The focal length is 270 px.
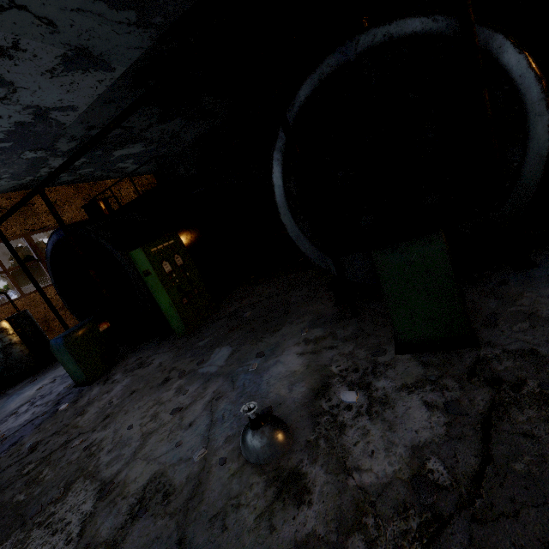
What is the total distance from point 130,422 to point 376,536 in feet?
12.9

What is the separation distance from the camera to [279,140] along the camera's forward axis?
4.31 meters

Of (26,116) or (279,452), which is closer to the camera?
(279,452)

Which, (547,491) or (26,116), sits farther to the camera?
(26,116)

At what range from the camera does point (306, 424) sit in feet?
9.67

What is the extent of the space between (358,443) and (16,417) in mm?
8304

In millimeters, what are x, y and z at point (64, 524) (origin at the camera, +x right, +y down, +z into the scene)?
(-2315, 2760, 3029)

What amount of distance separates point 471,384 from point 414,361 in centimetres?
60

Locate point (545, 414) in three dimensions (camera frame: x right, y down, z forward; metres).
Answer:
(2.08, 1.08, 2.11)

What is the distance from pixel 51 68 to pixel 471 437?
996cm

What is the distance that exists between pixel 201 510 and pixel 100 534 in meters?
1.14

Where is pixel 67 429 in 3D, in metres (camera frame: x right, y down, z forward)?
(-3.79, 2.83, 5.02)

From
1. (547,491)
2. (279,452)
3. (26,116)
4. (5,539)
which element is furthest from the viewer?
(26,116)

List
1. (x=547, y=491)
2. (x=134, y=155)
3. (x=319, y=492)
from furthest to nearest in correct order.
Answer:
(x=134, y=155)
(x=319, y=492)
(x=547, y=491)

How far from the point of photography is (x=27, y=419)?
6.23m

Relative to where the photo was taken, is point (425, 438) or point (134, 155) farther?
point (134, 155)

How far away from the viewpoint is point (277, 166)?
14.7ft

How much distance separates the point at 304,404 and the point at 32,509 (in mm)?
3702

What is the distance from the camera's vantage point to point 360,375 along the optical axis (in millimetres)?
3283

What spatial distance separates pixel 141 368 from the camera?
20.5 ft

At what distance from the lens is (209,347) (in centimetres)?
577

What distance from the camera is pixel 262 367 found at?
4281mm

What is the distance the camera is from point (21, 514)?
3.46m
